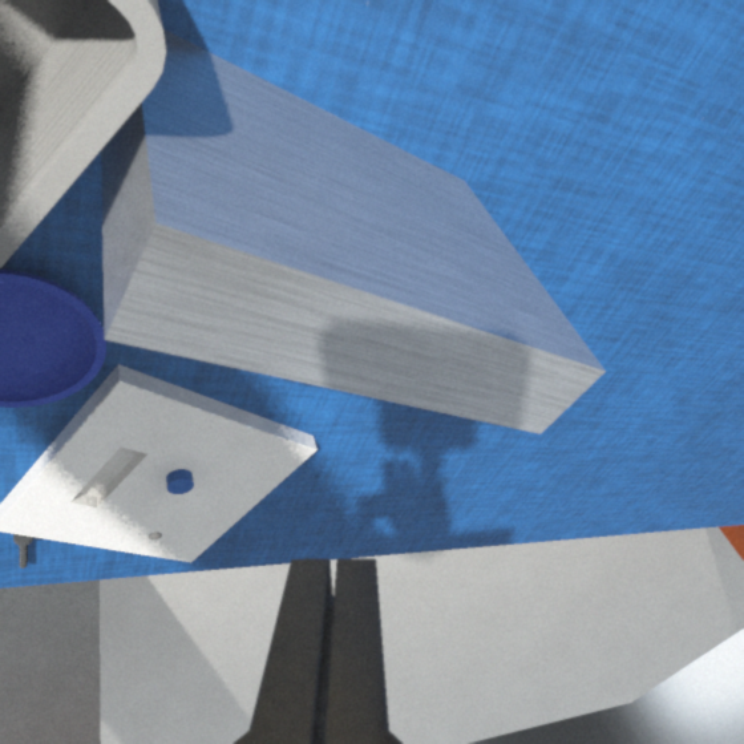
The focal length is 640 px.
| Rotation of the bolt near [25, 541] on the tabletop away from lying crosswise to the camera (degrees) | 69 |
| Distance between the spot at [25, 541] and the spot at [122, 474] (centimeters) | 7 |
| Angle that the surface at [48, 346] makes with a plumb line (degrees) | 90 |
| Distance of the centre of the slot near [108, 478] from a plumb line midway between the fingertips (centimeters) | 17 |
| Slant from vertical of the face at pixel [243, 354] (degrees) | 90 |
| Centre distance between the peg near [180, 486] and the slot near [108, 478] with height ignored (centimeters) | 3 |
